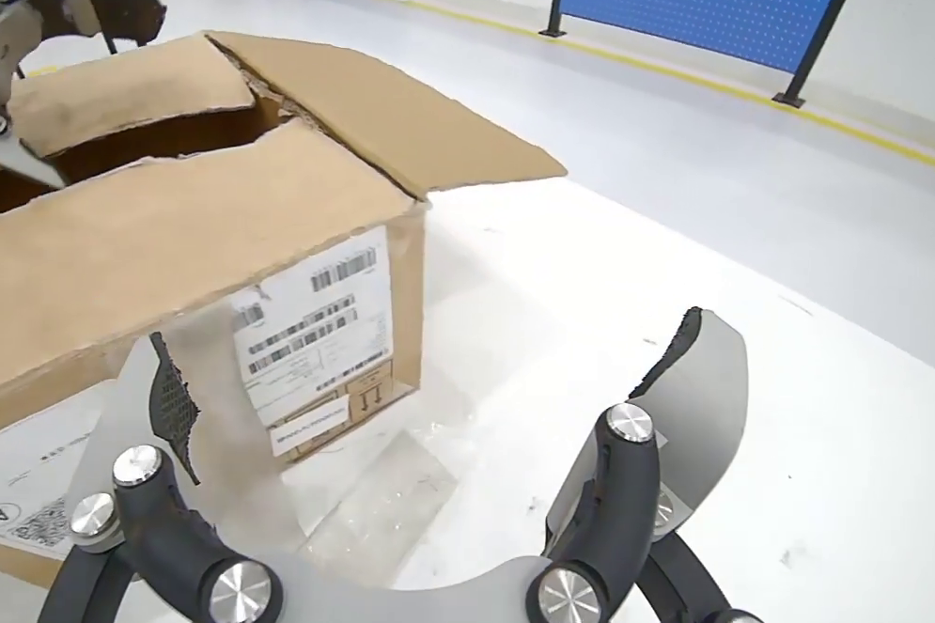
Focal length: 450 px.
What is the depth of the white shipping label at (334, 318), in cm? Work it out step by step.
Real size ≈ 7.8 cm
Opposite edges: (240, 366), (390, 291)
Size in the image = √((390 − 240)² + (366 − 291)²) = 168 px
Depth = focal length × real size ÷ size in the image = 450 × 7.8 ÷ 168 = 20.9 cm
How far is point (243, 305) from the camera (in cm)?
18.2
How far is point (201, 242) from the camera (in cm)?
19.2
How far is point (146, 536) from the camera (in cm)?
7.0
